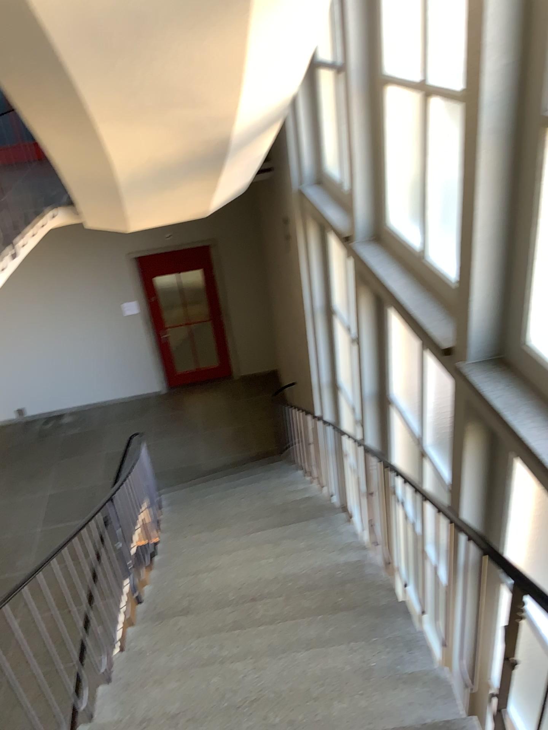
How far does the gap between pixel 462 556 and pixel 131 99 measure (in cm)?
267

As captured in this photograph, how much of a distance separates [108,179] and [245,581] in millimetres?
2865

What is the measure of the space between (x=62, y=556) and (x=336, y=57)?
10.4ft

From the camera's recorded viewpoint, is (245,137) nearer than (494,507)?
No

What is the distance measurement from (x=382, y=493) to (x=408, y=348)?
97cm

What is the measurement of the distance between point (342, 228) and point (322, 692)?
3038 millimetres

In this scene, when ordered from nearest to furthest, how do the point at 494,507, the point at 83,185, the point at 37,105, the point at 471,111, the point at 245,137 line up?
the point at 471,111 → the point at 494,507 → the point at 37,105 → the point at 245,137 → the point at 83,185

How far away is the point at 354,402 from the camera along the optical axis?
4762mm

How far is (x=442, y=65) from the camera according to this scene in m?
2.61

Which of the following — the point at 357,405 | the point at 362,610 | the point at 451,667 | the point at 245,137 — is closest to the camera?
the point at 451,667

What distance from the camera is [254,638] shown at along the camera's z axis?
3.18m

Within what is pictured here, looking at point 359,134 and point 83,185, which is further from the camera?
point 83,185

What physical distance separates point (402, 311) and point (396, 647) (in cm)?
167

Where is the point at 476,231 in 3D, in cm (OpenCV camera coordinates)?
(77, -48, 228)

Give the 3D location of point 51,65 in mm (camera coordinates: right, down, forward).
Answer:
(-945, -1245, 2584)

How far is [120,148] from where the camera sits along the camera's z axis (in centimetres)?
355

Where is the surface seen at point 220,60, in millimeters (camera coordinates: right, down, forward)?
(-239, -1345, 2738)

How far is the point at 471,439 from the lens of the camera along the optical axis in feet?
9.27

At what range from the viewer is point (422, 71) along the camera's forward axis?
2.89 meters

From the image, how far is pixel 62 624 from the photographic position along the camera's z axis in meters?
2.56

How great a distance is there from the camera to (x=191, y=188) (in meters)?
4.75

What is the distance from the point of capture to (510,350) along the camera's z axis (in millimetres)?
2342

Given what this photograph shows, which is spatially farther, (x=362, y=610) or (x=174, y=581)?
(x=174, y=581)
